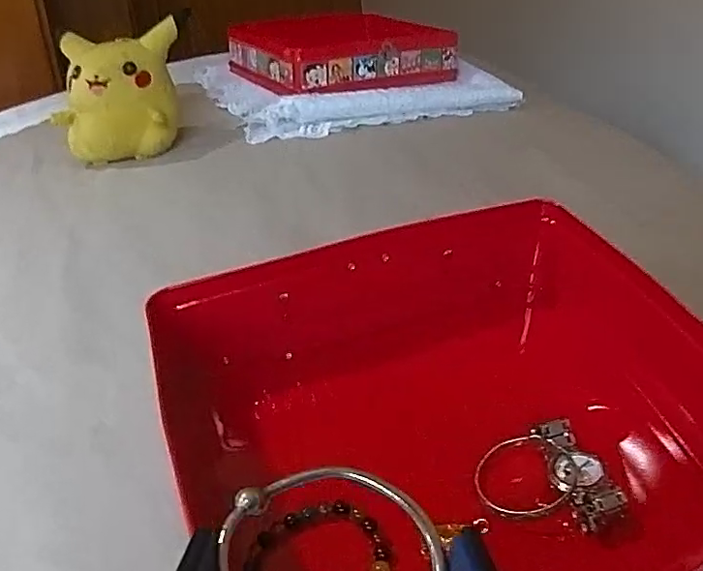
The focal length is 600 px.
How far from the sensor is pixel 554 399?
31.0 cm

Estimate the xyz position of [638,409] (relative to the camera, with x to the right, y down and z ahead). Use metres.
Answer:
(0.161, 0.064, 0.299)

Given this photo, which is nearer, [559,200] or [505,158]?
[559,200]

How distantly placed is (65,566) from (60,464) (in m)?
0.066

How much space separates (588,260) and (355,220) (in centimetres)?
20.3

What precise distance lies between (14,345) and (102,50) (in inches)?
13.56

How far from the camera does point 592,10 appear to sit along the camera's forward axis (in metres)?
1.291

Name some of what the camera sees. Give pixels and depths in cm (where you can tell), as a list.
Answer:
- wristwatch [582,479]: 25.4 cm
- gold ring bangle [516,479]
- dark bead bracelet [318,566]
- open red box [336,330]: 34.7 cm
- yellow plush toy [118,92]: 55.4 cm

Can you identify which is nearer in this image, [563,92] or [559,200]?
[559,200]

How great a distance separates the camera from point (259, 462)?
0.932 ft

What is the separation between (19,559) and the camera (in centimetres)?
23.2

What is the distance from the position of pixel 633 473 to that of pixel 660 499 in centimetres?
2.0

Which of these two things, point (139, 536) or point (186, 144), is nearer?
point (139, 536)

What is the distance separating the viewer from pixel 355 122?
65.5 cm

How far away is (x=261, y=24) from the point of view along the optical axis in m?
0.812

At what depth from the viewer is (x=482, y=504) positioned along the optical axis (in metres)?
0.257

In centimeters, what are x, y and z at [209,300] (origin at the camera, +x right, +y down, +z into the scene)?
(-7.5, 0.7, 30.8)

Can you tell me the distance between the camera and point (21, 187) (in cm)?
60.4
